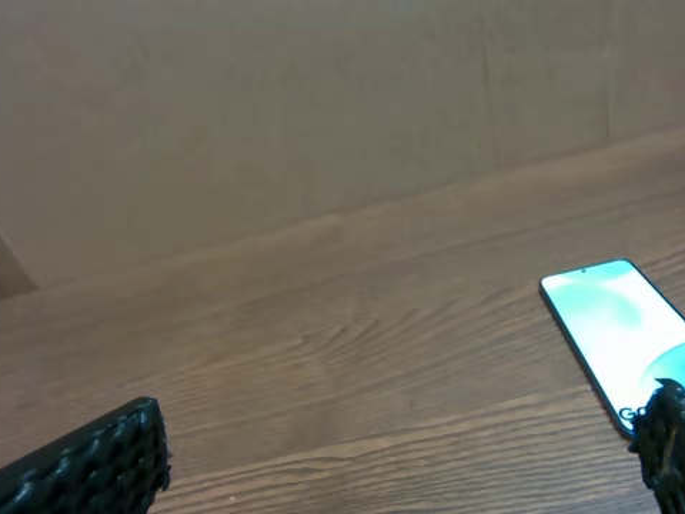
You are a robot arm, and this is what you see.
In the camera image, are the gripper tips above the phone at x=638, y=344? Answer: No.
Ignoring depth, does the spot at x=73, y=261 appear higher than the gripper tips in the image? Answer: Yes.
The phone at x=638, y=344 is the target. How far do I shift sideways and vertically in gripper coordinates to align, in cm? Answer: 16.0 centimetres to the right / 10.8 centimetres down.
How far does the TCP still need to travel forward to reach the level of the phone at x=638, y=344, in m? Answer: ~0.172 metres.
